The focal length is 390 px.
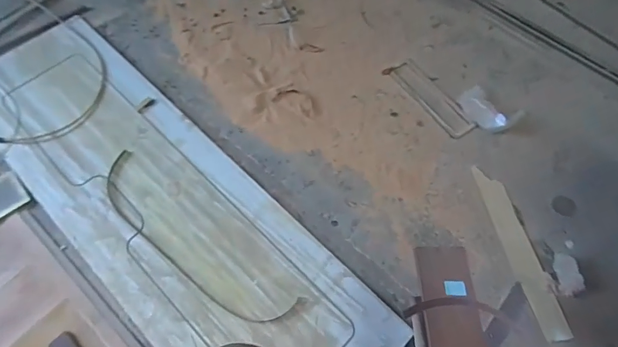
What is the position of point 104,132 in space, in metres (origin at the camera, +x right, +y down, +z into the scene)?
(-0.932, -0.188, 1.801)

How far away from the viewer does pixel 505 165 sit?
179.3 centimetres

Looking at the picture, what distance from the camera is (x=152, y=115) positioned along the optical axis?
1855 millimetres

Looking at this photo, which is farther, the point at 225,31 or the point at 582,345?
the point at 225,31

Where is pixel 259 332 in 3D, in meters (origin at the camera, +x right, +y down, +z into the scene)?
(-0.179, 0.569, 1.413)

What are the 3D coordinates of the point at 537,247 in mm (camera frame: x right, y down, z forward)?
(952, 308, 1641)

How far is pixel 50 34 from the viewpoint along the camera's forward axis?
6.719 ft

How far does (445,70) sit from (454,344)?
4.730ft

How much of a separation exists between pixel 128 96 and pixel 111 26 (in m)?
0.534

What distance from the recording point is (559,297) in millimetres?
1547

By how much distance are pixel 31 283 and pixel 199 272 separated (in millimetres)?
625

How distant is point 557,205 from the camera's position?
170.2cm

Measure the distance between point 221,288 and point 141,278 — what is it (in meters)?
0.309

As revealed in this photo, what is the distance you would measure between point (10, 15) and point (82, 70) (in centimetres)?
60.6

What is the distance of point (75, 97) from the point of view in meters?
1.889

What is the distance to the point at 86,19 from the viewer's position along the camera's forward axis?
214.1 cm

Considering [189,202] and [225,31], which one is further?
[225,31]

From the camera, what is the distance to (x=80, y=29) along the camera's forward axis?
2091mm

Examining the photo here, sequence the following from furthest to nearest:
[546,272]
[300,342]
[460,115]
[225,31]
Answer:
1. [225,31]
2. [460,115]
3. [546,272]
4. [300,342]

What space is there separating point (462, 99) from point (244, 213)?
1.229 meters

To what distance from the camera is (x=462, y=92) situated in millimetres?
1998

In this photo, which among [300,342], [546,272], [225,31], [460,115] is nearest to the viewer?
[300,342]

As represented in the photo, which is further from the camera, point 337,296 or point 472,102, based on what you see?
point 472,102
